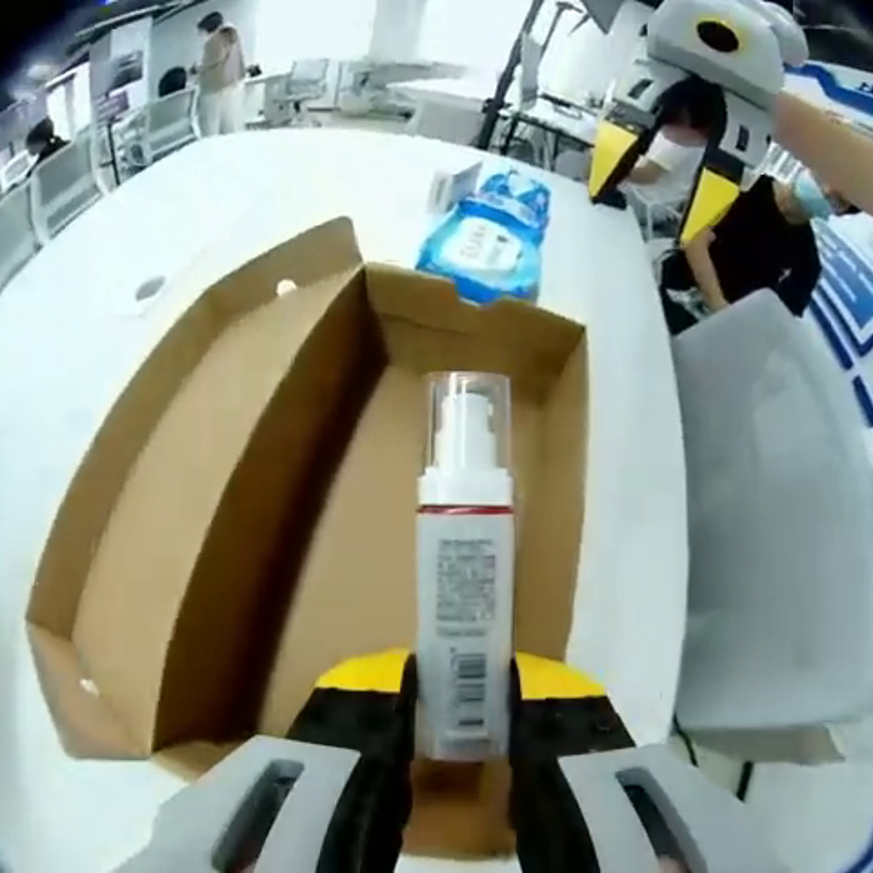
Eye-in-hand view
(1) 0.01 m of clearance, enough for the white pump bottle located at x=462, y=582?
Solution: nope
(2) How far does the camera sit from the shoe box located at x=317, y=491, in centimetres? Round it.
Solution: 24 cm
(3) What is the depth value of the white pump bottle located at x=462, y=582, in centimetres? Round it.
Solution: 10 cm
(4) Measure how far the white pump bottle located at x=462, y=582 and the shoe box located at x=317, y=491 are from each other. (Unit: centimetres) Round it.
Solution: 17 cm
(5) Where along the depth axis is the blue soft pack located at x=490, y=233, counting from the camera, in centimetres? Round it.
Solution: 36 cm
